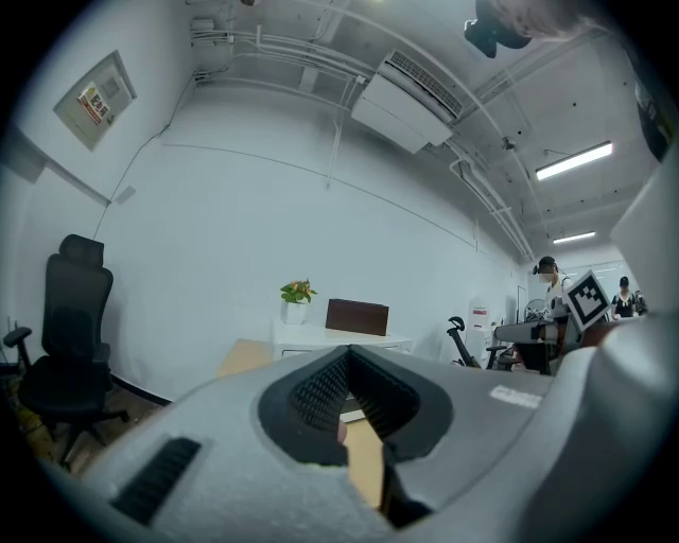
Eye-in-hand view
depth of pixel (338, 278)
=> ~125.5 centimetres
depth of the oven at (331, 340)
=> ~38.2 centimetres
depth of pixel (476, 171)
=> ~148.9 centimetres
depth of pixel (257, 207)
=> ~105.5 centimetres
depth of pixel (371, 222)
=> ~144.1 centimetres
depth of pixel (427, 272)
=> ~167.4 centimetres
